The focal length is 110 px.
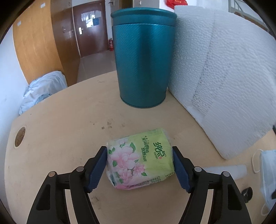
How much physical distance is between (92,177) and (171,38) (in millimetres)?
152

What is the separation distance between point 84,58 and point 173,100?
3.569 m

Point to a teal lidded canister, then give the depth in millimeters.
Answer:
(143, 58), 105 millimeters

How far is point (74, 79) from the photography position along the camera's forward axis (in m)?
1.483

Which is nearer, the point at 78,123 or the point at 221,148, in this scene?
the point at 221,148

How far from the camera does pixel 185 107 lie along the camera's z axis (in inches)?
5.88

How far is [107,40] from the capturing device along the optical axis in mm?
2633

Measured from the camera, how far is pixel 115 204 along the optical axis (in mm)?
75

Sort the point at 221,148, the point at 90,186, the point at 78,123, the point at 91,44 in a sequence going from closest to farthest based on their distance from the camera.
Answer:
the point at 90,186, the point at 221,148, the point at 78,123, the point at 91,44

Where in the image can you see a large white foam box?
(224,72)

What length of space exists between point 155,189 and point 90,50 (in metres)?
3.750

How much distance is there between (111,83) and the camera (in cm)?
19.8

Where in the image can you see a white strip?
(224, 169)

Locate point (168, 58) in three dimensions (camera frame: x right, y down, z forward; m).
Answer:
(0.035, -0.072, 0.107)

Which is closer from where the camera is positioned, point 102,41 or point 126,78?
point 126,78

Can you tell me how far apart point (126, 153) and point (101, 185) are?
0.044m

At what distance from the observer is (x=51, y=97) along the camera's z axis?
0.182m

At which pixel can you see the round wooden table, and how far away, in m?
[57,137], 0.120 m

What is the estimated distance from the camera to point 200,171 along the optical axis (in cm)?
6.6

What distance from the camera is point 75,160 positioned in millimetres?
102

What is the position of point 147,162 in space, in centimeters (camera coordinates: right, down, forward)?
(0.9, 4.1, 9.6)
